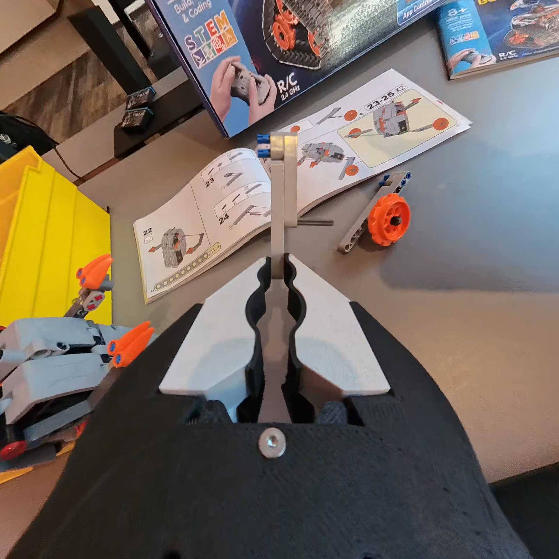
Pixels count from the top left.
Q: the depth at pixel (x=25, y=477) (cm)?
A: ~22.3 centimeters
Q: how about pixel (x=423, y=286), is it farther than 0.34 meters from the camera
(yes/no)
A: No
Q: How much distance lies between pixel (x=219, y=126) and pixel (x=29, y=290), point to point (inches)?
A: ~9.6 inches
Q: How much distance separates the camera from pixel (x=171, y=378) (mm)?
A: ~68 millimeters
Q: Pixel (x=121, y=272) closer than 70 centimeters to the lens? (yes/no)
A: Yes
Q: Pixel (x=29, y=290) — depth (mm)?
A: ~189 millimeters
